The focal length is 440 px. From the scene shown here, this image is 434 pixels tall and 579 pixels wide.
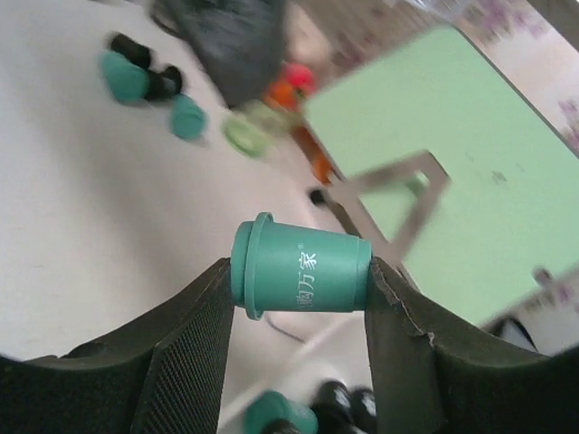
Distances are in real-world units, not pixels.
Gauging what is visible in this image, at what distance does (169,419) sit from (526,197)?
48.9 cm

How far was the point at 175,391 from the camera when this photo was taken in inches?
3.13

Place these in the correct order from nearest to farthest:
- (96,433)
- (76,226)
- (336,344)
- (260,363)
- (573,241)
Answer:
(96,433)
(76,226)
(260,363)
(336,344)
(573,241)

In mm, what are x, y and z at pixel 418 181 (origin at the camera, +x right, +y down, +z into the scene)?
(144, -40, 483)

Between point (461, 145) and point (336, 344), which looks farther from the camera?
point (461, 145)

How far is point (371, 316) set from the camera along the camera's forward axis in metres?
0.12

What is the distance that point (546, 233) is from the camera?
1.496 ft

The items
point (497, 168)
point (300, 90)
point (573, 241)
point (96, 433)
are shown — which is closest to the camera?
point (96, 433)

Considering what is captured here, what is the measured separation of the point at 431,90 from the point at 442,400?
1.748 ft

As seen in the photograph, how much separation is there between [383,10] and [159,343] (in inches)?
28.37

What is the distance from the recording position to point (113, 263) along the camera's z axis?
0.30m

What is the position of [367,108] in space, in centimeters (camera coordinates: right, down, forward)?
(9.9, -13.8, 55.0)

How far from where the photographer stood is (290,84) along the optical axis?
1.930 ft

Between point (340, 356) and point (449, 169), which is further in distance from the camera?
point (449, 169)

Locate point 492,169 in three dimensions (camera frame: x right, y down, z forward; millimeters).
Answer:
(231, -54, 489)

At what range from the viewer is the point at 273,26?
0.11 m

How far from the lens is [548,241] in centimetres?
45.3

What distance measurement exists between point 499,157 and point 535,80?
17.8cm

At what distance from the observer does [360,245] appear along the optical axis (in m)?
0.14

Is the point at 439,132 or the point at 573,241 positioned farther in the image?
the point at 439,132

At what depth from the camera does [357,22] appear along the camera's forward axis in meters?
0.71

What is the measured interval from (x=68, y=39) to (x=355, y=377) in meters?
0.41

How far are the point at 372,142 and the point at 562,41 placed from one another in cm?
29.6
